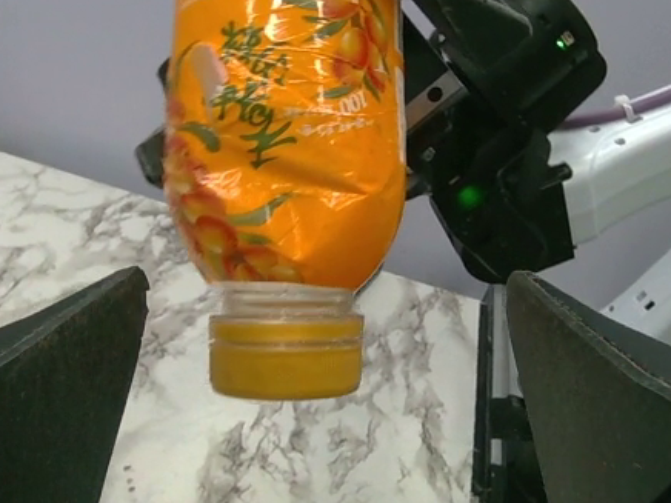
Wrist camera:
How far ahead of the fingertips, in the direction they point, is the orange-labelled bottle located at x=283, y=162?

Approx. 0.7 in.

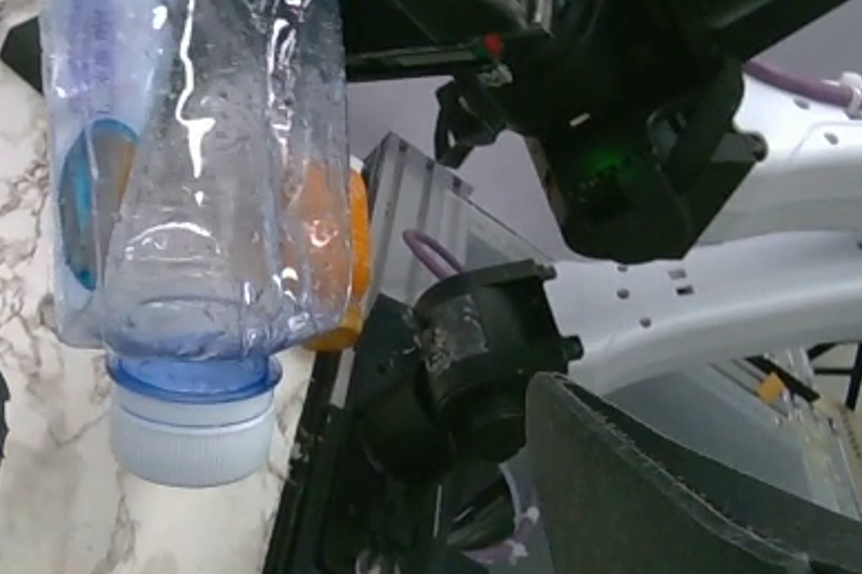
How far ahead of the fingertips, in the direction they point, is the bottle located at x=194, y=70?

Approx. 1.5 in.

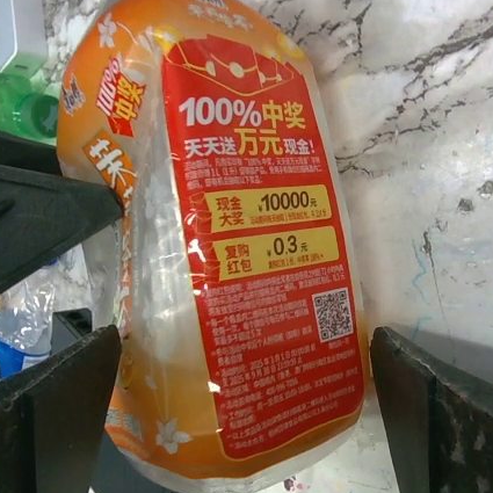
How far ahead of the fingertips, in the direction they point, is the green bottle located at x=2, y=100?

Approx. 8.9 in.

